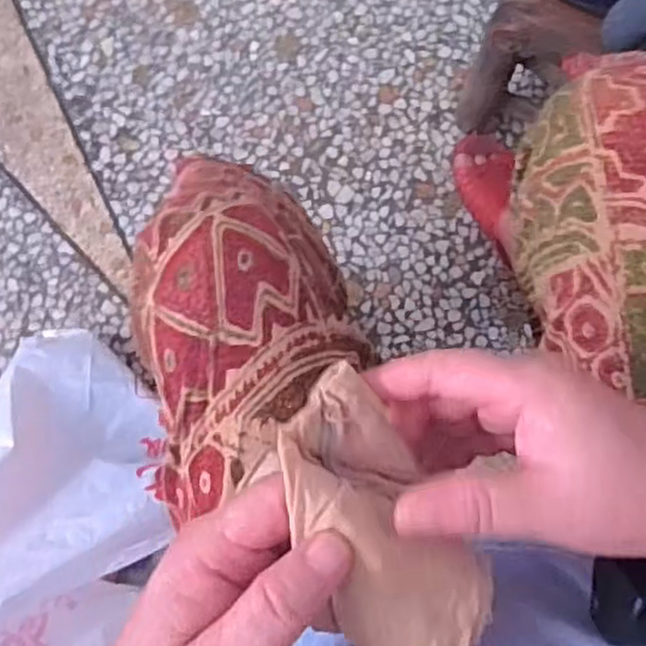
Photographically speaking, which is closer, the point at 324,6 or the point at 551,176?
the point at 551,176

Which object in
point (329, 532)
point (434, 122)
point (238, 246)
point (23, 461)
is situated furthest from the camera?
point (434, 122)

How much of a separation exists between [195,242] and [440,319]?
51.6 centimetres

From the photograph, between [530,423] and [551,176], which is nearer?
[530,423]

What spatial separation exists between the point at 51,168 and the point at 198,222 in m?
0.591

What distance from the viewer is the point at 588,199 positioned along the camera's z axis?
385 millimetres

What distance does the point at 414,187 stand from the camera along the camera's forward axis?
87.2 centimetres

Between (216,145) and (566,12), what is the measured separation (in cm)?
45.7

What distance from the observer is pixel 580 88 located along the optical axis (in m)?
0.408

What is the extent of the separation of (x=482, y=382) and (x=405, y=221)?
0.627m

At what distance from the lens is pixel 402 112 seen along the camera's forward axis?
878 mm

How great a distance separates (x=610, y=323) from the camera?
0.397 metres

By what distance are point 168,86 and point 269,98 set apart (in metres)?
0.127

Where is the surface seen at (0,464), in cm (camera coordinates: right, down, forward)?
(-29.8, 12.9, 73.0)

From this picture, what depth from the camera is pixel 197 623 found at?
0.237 metres

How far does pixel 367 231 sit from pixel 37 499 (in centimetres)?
44.0

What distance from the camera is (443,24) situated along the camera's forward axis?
89.2 centimetres

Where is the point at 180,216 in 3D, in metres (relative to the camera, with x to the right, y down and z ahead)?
(-0.075, -0.058, 0.399)

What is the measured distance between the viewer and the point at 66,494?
0.744 metres

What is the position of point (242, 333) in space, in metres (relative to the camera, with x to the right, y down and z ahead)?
(-0.040, 0.004, 0.384)

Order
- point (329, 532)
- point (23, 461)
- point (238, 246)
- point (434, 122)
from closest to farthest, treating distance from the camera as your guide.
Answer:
point (329, 532) → point (238, 246) → point (23, 461) → point (434, 122)

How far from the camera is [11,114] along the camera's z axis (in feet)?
2.987

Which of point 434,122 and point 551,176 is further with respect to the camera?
point 434,122
